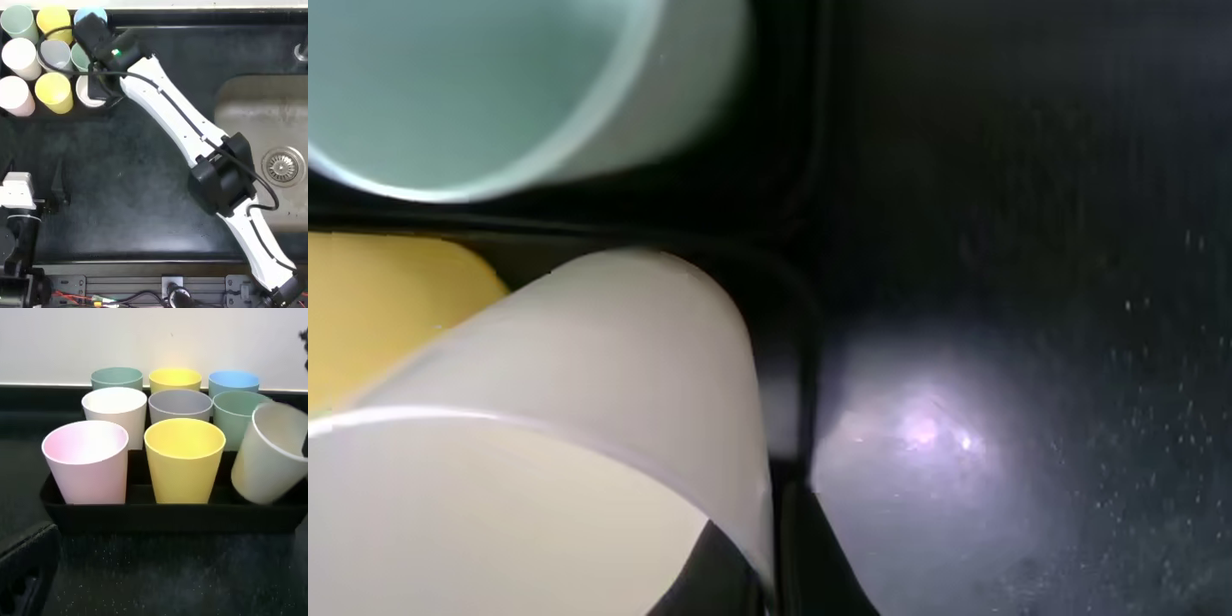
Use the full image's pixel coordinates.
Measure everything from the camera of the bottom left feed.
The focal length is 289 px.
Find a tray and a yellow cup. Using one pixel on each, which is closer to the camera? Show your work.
Tray: at (169, 515), depth ≈ 27.3 cm
Yellow cup: at (183, 461), depth ≈ 24.6 cm
Compare the depths: 24.6 < 27.3
Closer: yellow cup
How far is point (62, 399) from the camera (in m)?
0.50
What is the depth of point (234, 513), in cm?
27.5
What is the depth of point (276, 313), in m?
0.43
